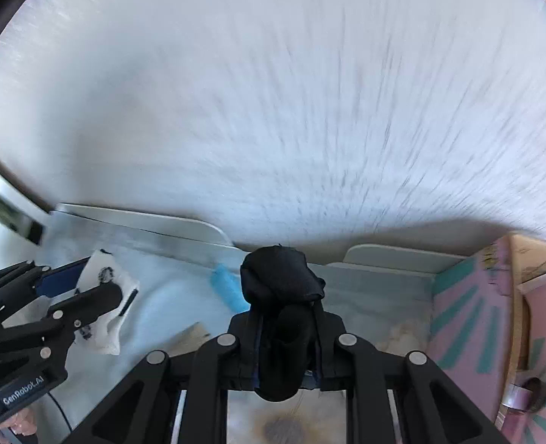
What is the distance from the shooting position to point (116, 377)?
0.171 m

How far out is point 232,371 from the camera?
0.062 m

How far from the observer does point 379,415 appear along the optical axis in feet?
0.123

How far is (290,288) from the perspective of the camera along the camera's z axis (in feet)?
0.289

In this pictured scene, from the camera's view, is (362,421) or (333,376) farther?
(333,376)

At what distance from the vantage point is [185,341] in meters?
0.194

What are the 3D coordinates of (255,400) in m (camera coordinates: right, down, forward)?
(-0.018, 0.156, 0.159)

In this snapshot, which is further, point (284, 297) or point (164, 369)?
point (284, 297)

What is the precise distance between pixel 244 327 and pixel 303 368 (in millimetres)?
28

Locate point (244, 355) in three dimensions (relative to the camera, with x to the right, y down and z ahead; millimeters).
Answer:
(-10, 44, 68)

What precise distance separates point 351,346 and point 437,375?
0.032 metres

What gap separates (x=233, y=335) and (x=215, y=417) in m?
0.036

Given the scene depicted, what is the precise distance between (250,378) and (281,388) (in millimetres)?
16

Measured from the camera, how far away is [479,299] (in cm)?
15.1

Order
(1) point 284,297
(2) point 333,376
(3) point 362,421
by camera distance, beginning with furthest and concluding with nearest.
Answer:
(1) point 284,297 → (2) point 333,376 → (3) point 362,421

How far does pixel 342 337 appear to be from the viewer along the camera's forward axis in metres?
0.070

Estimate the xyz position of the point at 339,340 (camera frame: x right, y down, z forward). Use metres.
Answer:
(0.022, 0.040, 0.069)

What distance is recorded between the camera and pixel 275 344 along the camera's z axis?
0.077 m

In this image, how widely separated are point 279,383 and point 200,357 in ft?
0.097

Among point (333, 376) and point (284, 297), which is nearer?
point (333, 376)

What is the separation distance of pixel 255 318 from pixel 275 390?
0.030 meters

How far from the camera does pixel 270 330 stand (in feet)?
0.277

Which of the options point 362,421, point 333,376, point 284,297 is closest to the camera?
point 362,421
